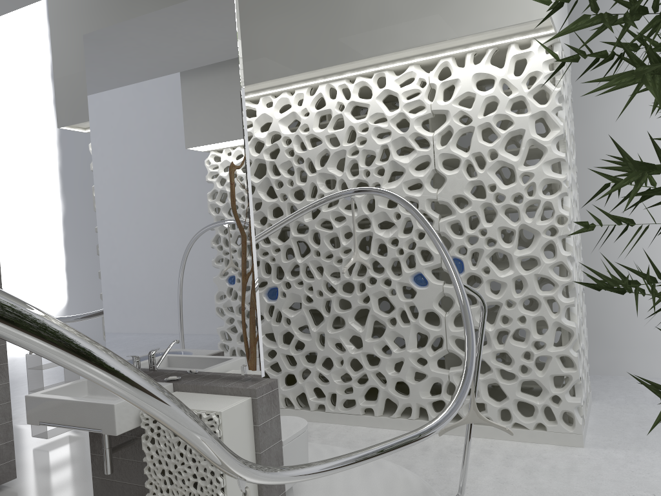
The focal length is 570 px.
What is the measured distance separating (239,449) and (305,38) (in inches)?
135

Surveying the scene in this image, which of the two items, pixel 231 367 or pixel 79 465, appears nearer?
pixel 231 367

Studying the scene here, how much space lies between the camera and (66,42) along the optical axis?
6104 millimetres

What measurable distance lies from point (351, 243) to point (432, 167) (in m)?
0.98

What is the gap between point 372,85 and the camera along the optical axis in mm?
4960

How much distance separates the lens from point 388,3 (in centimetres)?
444

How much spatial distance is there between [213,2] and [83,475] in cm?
329

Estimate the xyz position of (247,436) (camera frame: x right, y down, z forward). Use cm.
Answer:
(-40, 90, 273)

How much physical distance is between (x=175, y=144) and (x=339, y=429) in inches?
122

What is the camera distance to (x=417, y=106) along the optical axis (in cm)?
484

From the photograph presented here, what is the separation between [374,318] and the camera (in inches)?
200

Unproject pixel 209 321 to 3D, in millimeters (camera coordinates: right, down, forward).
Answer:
(-642, 392, 3037)

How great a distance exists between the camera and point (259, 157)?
552 cm

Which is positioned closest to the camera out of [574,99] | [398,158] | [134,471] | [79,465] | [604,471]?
[134,471]

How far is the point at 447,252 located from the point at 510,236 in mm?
2241

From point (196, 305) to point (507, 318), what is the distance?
3095 mm

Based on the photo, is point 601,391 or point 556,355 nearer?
point 556,355

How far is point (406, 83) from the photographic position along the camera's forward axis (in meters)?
5.39

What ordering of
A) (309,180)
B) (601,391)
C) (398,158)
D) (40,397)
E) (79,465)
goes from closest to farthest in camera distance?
(40,397)
(79,465)
(398,158)
(309,180)
(601,391)

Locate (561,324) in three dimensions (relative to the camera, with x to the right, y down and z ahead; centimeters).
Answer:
(176, 58, 436)

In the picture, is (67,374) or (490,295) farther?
(67,374)

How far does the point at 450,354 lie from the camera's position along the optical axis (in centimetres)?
516

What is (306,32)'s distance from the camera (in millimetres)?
4778
